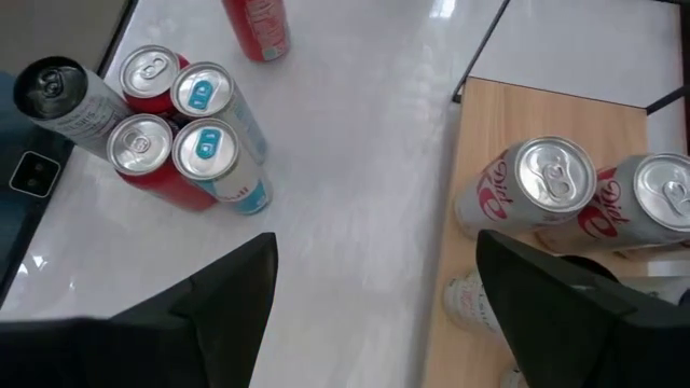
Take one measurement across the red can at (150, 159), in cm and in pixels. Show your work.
True size ≈ 9.6 cm
Edge pixels: (126, 120), (179, 206)
Apparent size = √((179 − 126)² + (206 − 120)²) = 101 px
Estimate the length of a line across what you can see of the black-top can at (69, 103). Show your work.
True size ≈ 5.3 cm
Edge pixels: (55, 131), (88, 70)
Apparent size = √((88 − 55)² + (131 − 70)²) = 69 px
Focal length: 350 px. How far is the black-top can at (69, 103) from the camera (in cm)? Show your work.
Depth = focal length × true size / apparent size = 350 × 5.3 / 69 = 26.9 cm
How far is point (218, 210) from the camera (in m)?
0.397
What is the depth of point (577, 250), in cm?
30.5
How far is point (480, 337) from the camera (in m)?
0.318
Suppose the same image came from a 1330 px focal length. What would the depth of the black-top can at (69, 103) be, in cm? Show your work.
Depth = focal length × true size / apparent size = 1330 × 5.3 / 69 = 102.2 cm
